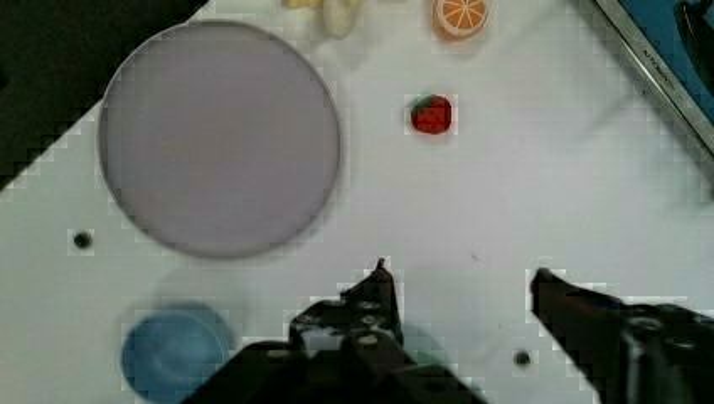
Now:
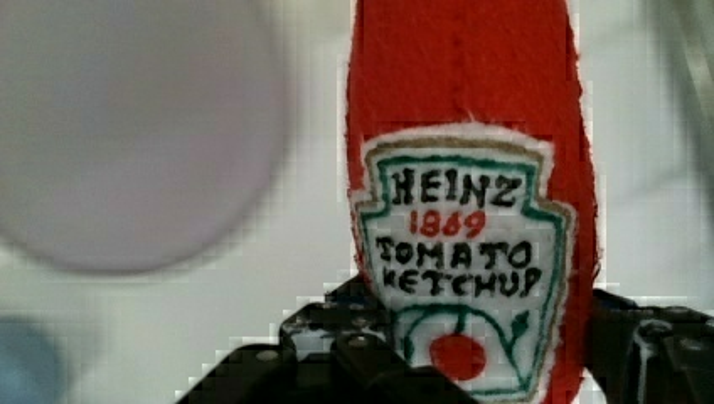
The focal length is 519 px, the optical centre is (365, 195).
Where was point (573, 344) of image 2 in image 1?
moved
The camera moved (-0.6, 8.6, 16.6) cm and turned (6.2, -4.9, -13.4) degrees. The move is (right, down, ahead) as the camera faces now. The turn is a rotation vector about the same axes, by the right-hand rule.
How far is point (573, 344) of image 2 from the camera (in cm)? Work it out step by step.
Same point in image 1: it moved, so can't triangulate
Estimated depth ≈ 13.9 cm
